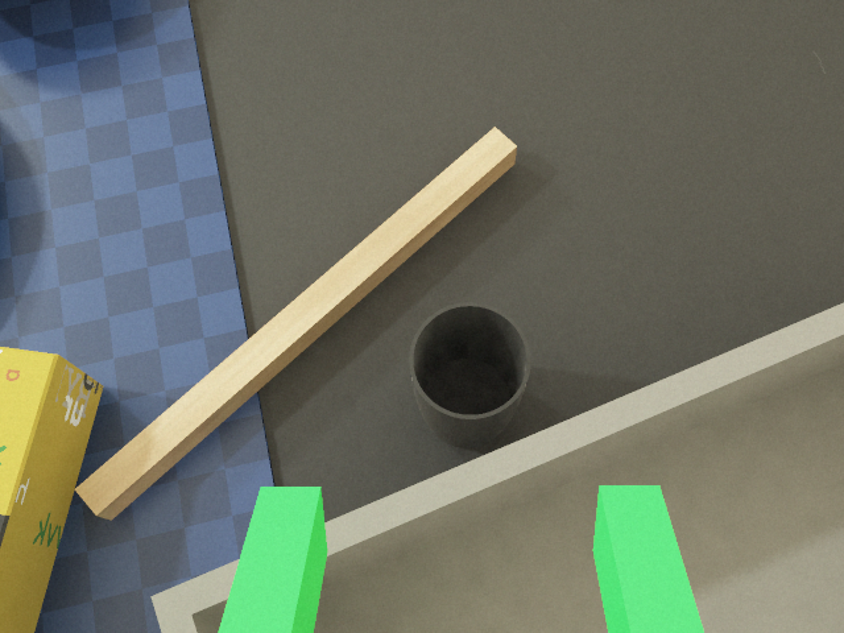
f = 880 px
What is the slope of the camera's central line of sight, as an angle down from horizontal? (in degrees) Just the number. 70
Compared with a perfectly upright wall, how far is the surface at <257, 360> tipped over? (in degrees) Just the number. 89
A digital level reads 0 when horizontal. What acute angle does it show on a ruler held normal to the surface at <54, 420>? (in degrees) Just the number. 0
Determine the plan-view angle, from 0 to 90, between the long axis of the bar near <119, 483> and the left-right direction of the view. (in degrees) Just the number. 44
